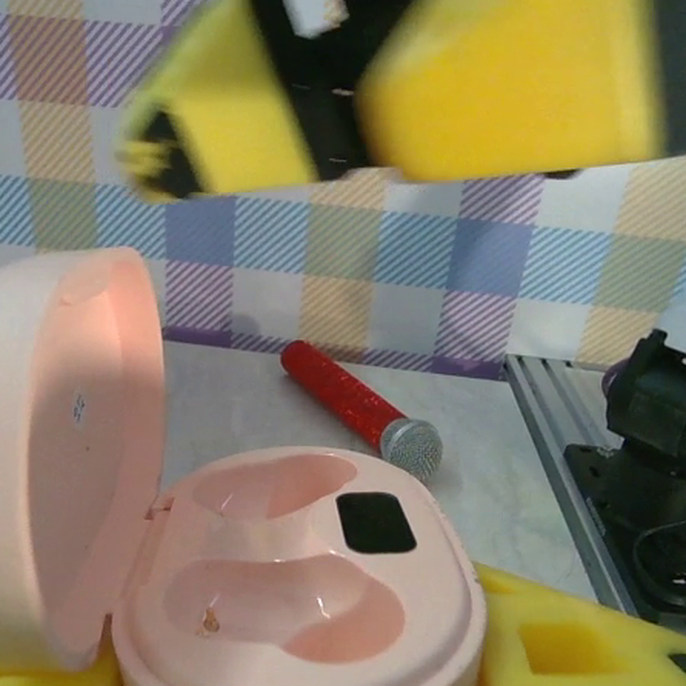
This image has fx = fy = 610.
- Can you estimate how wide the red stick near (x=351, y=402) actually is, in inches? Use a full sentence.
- In reality, the red stick near (x=351, y=402) is 1.7 inches wide.
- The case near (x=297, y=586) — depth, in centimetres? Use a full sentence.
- The distance from the camera to the case near (x=297, y=586) is 6.3 centimetres.
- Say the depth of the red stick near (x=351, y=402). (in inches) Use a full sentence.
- The depth of the red stick near (x=351, y=402) is 22.0 inches.
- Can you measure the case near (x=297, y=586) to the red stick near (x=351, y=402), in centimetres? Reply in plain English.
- Straight-line distance, the case near (x=297, y=586) to the red stick near (x=351, y=402): 49.8 centimetres.
